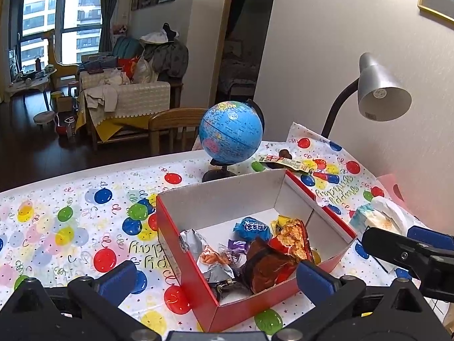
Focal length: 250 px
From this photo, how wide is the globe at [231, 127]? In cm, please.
~13.5 cm.
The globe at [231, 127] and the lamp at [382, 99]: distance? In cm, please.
~38.7 cm.
